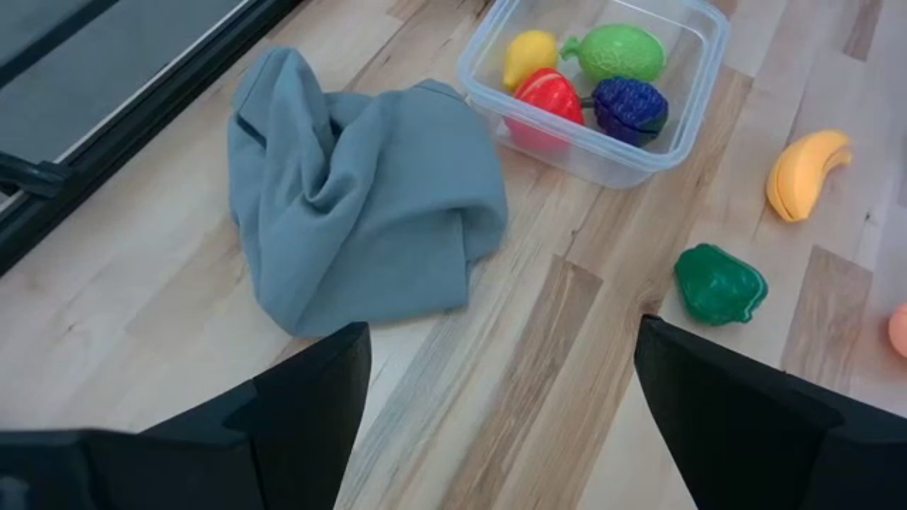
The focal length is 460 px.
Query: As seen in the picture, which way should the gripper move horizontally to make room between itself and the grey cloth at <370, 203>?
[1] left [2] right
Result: [2]
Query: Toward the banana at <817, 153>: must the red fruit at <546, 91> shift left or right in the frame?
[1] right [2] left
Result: [1]
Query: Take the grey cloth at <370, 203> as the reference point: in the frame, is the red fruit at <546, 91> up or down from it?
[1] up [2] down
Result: [1]
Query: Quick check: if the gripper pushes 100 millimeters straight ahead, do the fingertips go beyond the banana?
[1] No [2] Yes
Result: [1]
